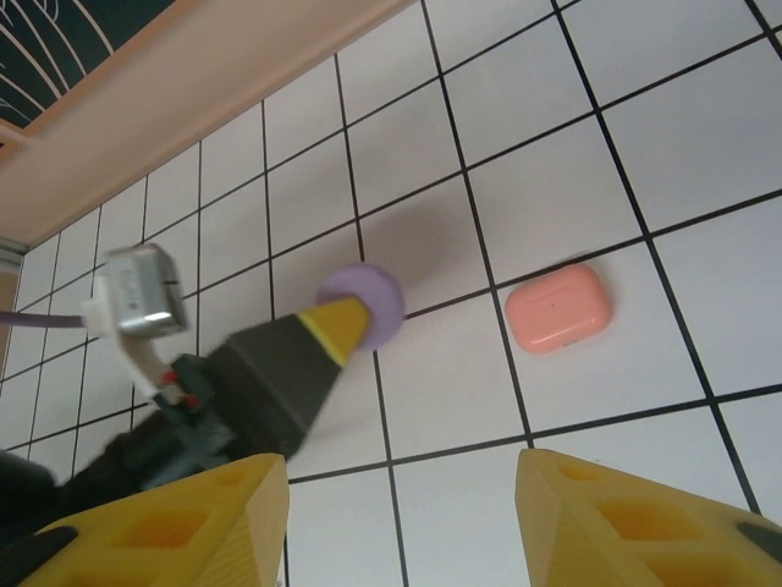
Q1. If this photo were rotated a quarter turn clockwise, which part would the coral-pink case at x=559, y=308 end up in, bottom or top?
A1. Bottom.

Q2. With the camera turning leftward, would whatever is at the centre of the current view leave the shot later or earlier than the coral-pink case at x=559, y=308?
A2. Later.

